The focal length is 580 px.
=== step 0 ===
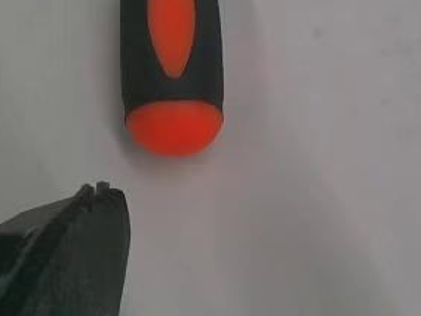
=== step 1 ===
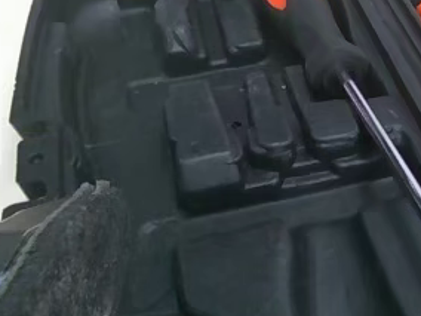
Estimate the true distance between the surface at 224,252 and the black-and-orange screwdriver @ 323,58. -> Around 91 mm.
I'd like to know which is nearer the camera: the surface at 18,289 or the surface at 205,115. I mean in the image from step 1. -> The surface at 18,289.
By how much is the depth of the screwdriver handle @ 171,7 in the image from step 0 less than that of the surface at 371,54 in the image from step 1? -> 87 mm.
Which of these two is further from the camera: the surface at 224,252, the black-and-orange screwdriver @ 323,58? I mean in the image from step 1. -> The black-and-orange screwdriver @ 323,58.
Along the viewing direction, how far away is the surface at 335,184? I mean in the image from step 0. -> Around 146 mm.
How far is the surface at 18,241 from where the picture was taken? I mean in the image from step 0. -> Around 71 mm.
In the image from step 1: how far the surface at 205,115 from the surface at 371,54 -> Around 70 mm.
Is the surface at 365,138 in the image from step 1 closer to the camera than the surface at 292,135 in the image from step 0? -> No.
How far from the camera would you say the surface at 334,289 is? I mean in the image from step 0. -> Around 136 mm.
